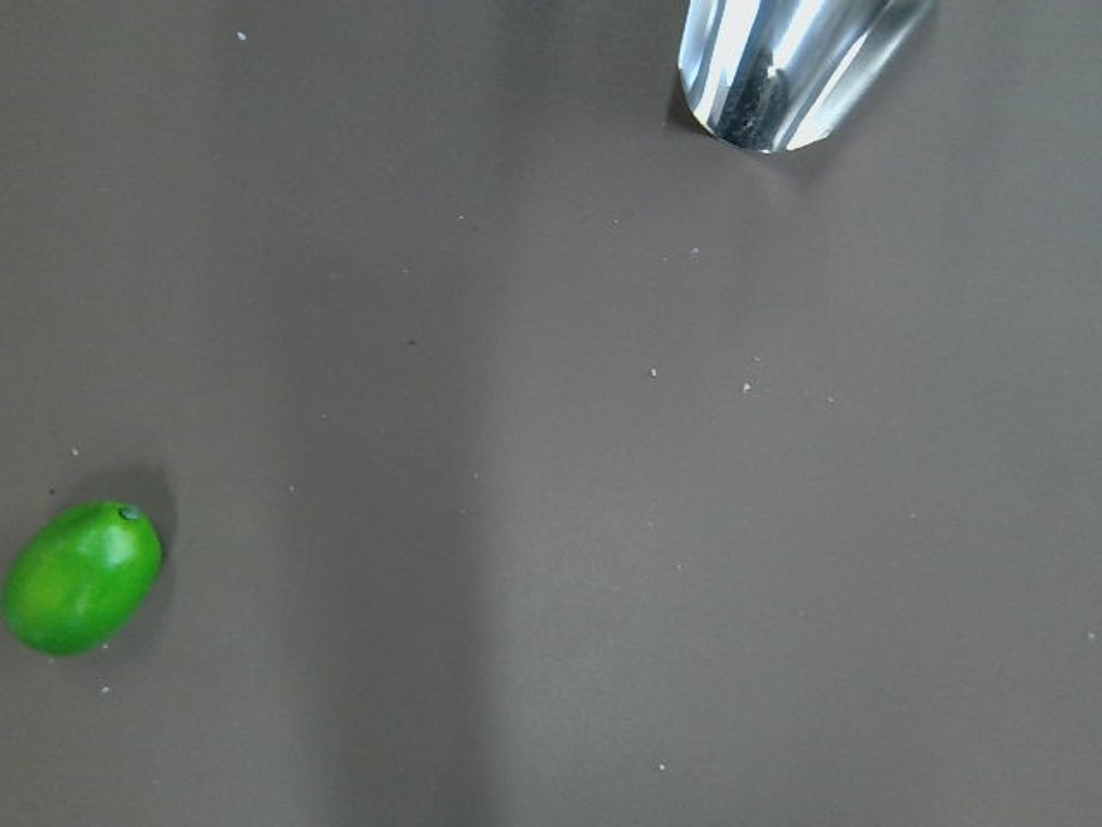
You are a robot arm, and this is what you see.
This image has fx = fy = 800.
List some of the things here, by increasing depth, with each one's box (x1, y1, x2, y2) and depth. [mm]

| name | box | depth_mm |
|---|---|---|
| green lime | [2, 501, 162, 655] | 320 |
| shiny silver metal cup | [678, 0, 937, 153] | 320 |

